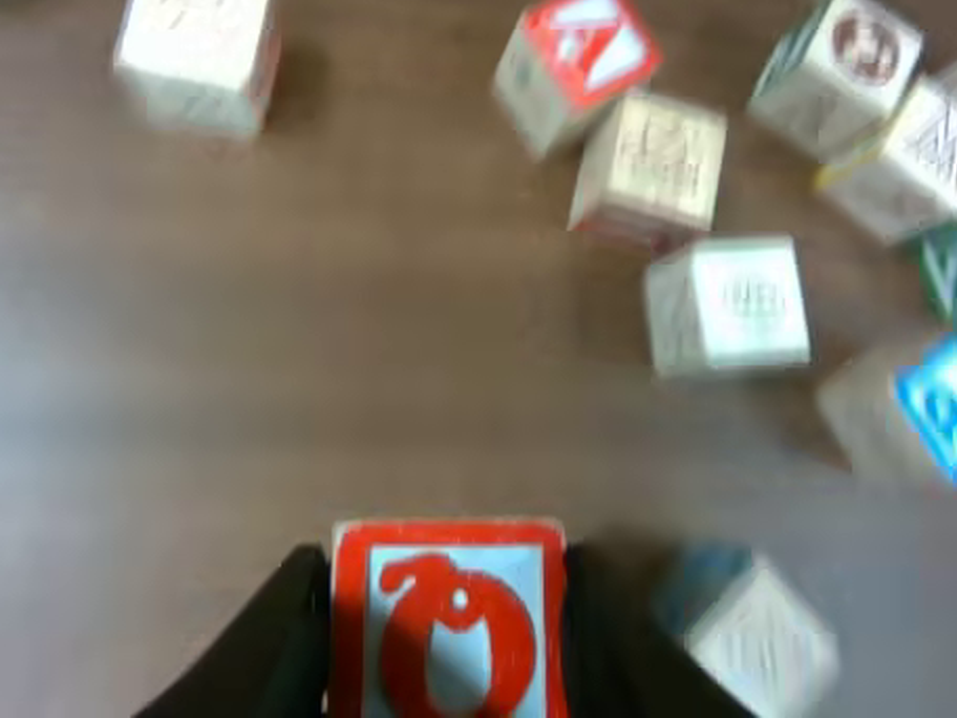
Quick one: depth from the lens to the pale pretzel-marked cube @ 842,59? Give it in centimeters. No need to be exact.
19 cm

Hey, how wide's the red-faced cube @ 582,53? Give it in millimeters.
45 mm

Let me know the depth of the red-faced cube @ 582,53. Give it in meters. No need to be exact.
0.18 m

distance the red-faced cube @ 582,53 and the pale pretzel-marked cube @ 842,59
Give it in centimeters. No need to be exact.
8 cm

